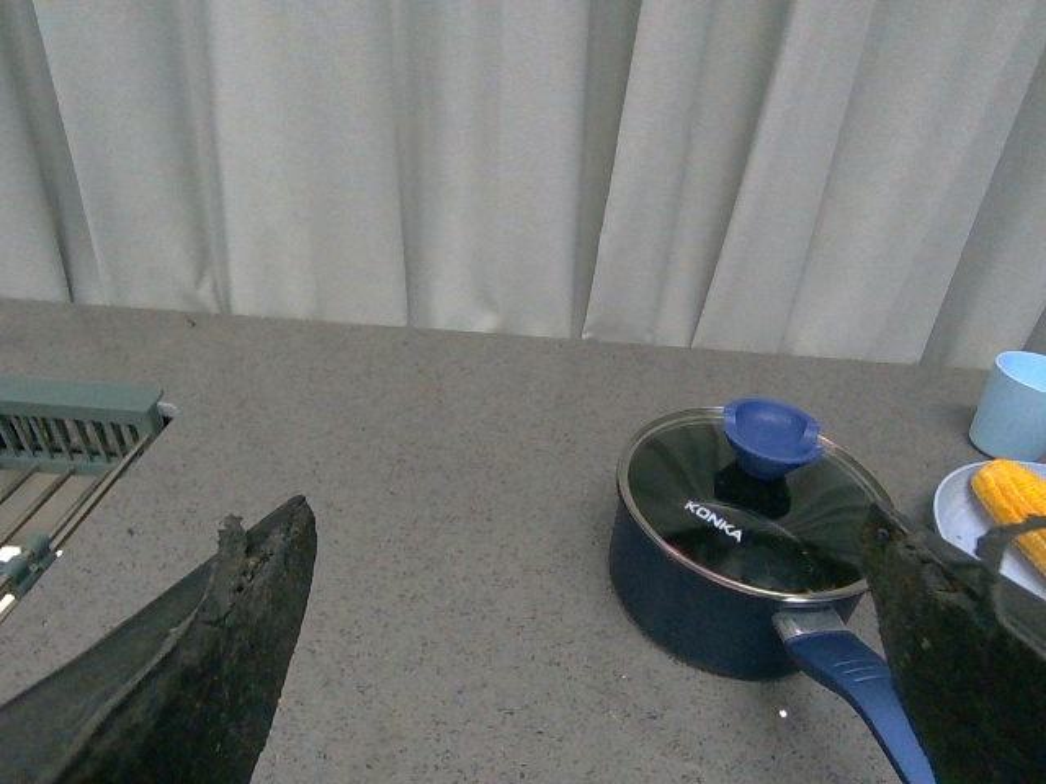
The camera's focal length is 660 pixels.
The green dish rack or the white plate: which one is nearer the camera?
the white plate
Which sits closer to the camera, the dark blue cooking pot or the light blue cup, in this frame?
the dark blue cooking pot
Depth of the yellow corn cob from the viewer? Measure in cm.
49.2 centimeters
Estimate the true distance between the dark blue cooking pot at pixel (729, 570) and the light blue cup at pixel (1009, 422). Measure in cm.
40.5 centimeters
